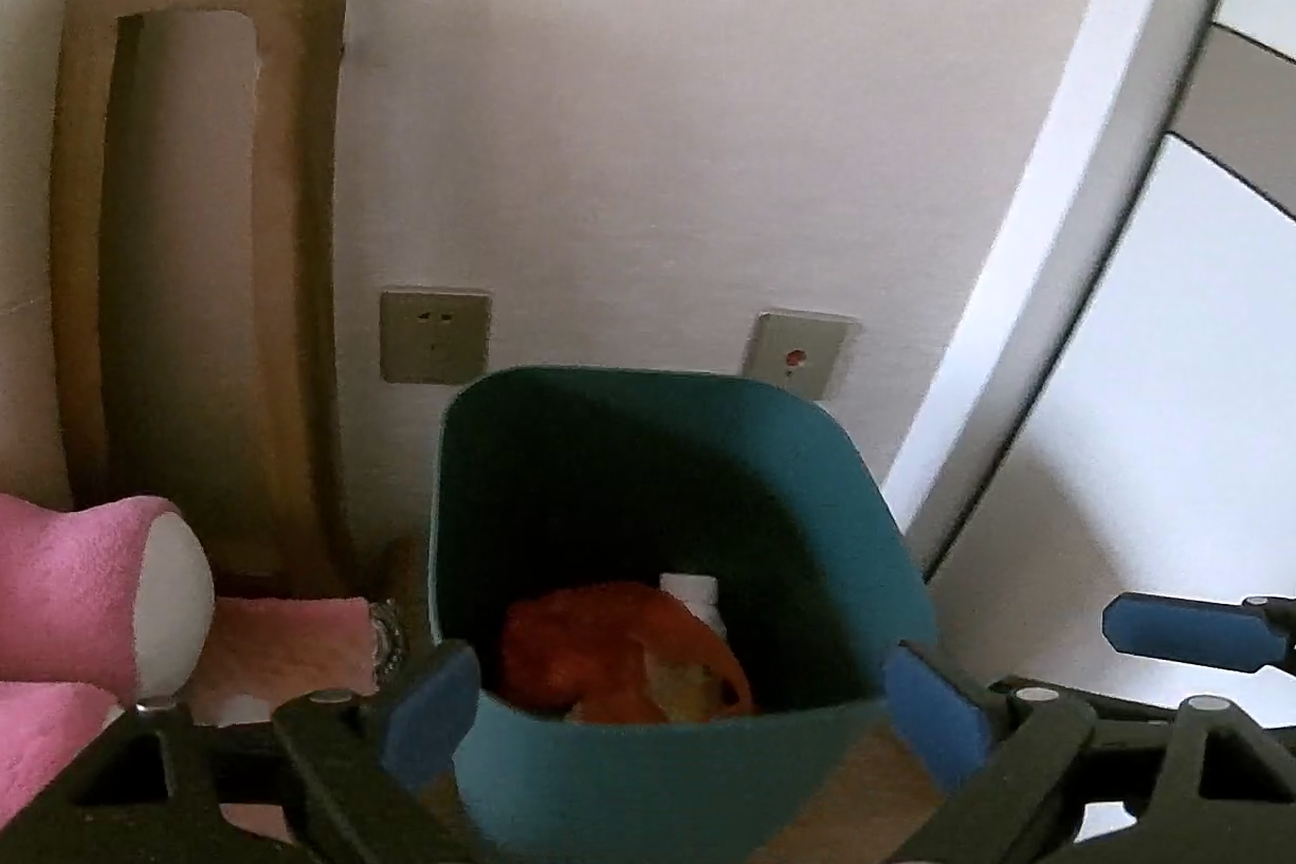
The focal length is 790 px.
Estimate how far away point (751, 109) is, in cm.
47.5
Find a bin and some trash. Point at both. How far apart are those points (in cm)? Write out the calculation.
Bin: pixel (652, 520), depth ≈ 49.9 cm
Trash: pixel (631, 653), depth ≈ 49.7 cm
Gap across the image ≈ 8.7 cm
Depth gap = 49.9 - 49.7 = 0.2 cm
Distance = sqrt(gap across the image^2 + depth gap^2) = sqrt(8.7^2 + 0.2^2) = 8.7 cm
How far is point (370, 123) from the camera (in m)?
0.424
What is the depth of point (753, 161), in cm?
50.2
